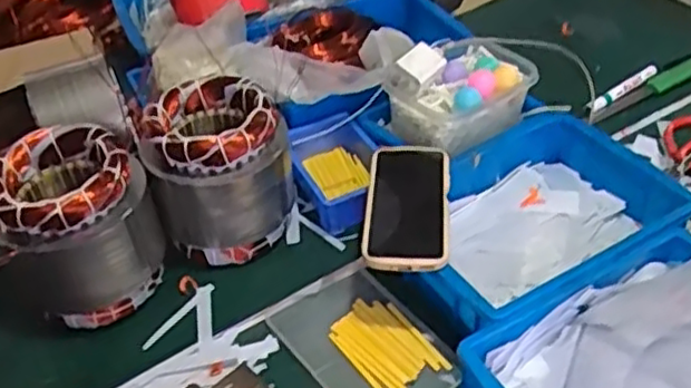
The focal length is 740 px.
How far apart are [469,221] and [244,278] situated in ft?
0.840

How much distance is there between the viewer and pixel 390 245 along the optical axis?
698 millimetres

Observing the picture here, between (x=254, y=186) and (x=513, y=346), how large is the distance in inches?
11.57

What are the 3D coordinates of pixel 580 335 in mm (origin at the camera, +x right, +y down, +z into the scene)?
(213, 128, 672)

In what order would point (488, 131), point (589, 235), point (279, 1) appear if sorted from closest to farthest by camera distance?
point (589, 235) → point (488, 131) → point (279, 1)

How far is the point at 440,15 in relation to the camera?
1137 mm

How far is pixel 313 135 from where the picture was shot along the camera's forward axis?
3.034 ft

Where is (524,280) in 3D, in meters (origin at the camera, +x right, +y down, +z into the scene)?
(0.180, 0.087, 0.743)

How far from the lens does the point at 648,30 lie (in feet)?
3.734

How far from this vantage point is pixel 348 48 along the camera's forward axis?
3.157 feet

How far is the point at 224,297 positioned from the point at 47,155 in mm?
232

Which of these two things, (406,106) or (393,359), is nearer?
(393,359)

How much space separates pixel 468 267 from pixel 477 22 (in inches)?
22.80

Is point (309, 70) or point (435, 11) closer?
point (309, 70)

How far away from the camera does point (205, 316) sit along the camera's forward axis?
2.508 ft

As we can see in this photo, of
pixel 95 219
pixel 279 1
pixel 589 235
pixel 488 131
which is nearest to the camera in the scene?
pixel 95 219

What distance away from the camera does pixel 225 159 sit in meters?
0.732

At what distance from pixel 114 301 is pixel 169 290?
0.205 ft

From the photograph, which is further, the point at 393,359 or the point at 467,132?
the point at 467,132

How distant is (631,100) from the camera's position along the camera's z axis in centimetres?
101.1

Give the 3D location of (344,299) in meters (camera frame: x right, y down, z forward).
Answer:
(-0.001, 0.111, 0.780)

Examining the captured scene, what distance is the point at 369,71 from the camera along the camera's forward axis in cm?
88.3

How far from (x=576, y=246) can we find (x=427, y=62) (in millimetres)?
263
